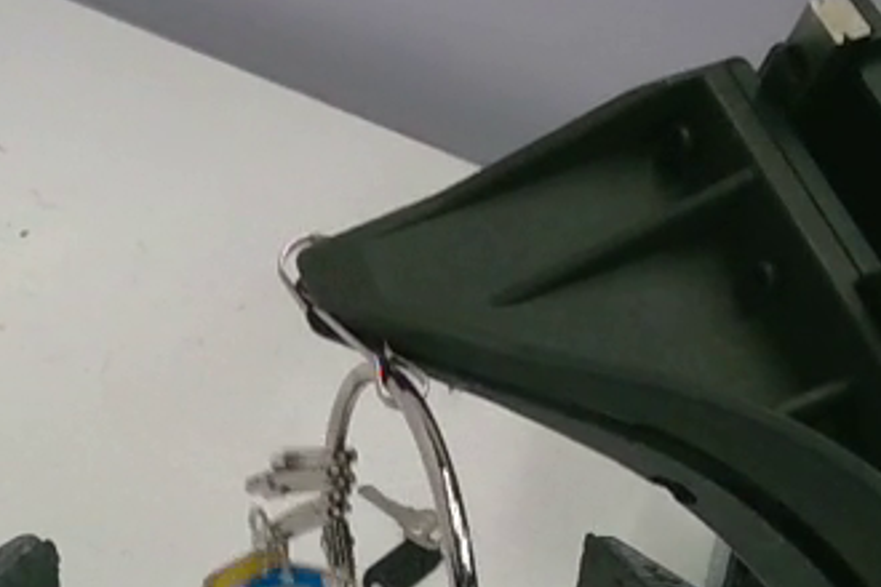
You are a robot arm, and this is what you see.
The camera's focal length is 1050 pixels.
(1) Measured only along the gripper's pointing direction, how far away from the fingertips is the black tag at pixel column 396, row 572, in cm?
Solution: 20.3
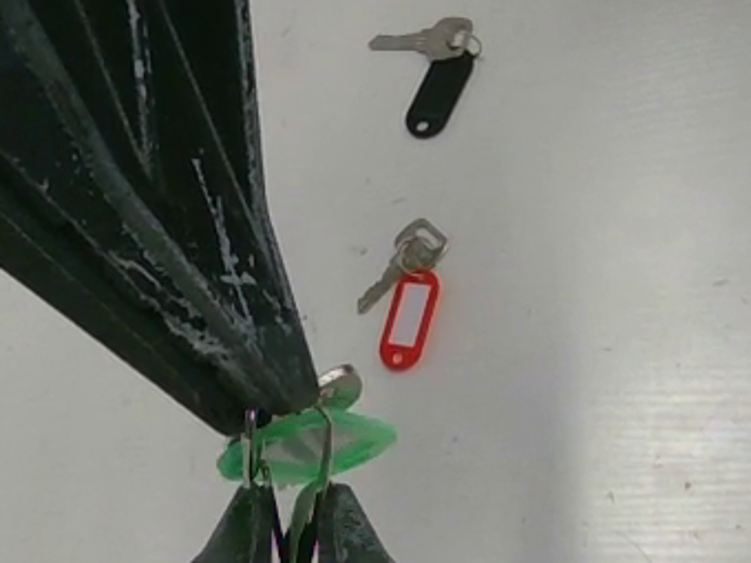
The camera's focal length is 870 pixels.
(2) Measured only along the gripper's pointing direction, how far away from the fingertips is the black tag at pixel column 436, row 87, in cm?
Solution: 30.1
